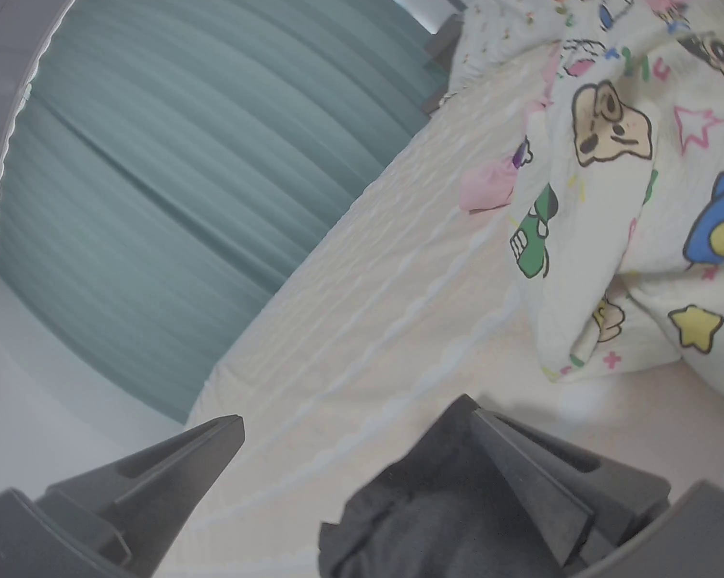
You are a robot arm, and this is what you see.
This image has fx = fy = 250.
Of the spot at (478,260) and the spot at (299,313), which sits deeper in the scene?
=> The spot at (299,313)
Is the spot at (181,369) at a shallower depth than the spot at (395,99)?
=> Nope
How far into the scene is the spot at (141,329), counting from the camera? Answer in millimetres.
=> Around 1312 millimetres
